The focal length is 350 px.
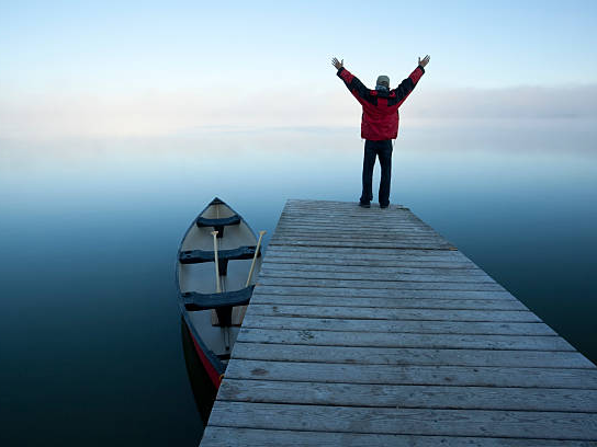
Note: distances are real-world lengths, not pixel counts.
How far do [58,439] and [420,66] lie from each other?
7371 mm

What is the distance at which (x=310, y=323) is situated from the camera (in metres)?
2.93

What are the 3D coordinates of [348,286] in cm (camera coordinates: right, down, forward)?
(52, 66, 367)

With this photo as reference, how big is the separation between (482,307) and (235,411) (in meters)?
2.48

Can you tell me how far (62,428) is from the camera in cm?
442

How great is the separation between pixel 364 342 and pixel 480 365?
796mm

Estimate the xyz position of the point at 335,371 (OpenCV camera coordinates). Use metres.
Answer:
(0.25, 1.00, 2.34)

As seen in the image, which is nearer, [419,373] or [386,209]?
[419,373]

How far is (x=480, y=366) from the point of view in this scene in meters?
2.44

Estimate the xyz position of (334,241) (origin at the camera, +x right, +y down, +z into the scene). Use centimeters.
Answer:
(51, 26, 504)

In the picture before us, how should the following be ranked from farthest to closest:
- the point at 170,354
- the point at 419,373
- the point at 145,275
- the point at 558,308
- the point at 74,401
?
the point at 145,275
the point at 558,308
the point at 170,354
the point at 74,401
the point at 419,373

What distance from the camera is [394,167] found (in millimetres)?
29053

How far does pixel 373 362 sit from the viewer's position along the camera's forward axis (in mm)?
2459

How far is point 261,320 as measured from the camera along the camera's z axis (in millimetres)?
2952

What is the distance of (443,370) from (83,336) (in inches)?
250

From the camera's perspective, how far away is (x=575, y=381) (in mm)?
2317

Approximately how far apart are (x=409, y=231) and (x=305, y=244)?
180 centimetres

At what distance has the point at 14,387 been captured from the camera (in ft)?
16.6

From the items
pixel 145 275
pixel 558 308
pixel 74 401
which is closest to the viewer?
pixel 74 401

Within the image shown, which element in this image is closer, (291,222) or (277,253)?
(277,253)

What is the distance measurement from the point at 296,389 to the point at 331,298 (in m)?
1.29

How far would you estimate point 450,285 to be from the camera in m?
3.77

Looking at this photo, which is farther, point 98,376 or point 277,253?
point 98,376
